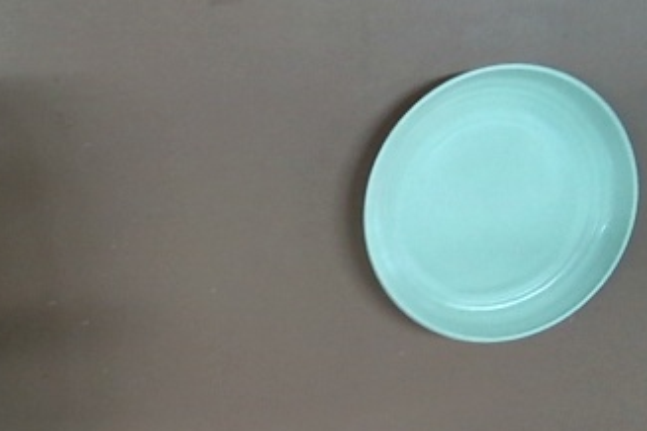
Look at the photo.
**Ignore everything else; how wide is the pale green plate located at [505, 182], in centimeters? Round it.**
20

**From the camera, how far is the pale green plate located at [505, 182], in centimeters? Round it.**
55

